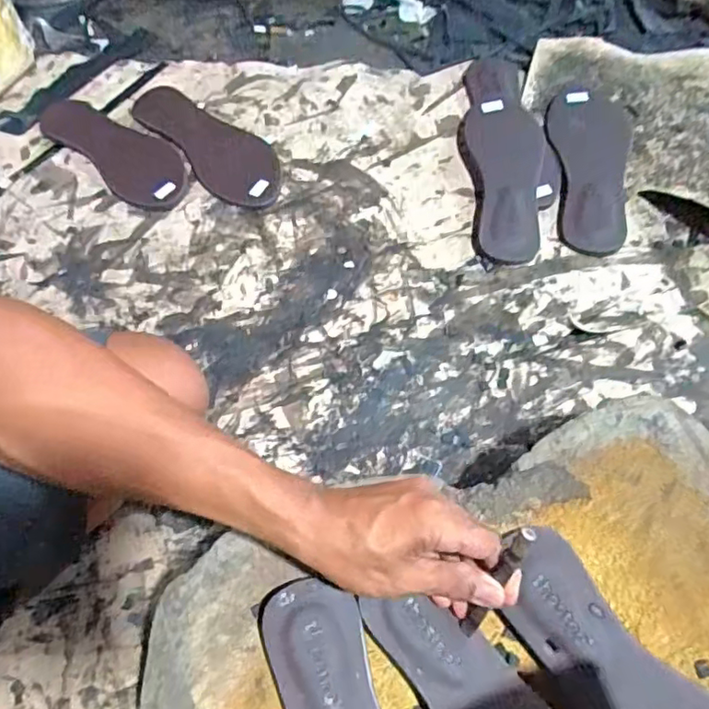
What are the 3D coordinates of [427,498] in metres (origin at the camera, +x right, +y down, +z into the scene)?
(0.045, 0.089, 0.365)

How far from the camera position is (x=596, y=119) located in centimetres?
70.6

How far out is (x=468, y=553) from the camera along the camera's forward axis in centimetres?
36.2

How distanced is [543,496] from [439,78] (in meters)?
0.563

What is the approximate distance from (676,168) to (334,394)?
18.27 inches

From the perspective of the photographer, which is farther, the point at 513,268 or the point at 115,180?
the point at 115,180

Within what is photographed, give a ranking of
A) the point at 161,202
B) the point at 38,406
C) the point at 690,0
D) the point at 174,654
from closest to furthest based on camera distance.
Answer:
the point at 38,406 < the point at 174,654 < the point at 161,202 < the point at 690,0

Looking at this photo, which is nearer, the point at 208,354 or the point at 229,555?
the point at 229,555

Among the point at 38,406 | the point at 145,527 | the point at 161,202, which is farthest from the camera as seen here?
the point at 161,202

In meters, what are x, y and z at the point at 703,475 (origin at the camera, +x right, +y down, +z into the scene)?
(0.252, 0.087, 0.424)

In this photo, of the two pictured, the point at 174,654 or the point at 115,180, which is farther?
the point at 115,180

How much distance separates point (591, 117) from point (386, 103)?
250 millimetres

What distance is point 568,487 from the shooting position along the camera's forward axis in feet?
1.417

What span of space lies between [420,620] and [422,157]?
520 millimetres

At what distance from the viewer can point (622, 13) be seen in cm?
79.3

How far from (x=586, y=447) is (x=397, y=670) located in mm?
209

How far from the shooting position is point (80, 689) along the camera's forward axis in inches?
18.01

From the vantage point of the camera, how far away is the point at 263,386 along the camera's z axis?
0.567m

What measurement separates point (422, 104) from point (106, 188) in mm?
397

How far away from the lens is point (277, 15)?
0.858 metres

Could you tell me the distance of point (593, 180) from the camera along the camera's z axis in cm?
67.2

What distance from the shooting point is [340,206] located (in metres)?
0.677

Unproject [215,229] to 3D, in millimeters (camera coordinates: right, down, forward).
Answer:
(-156, -140, 661)
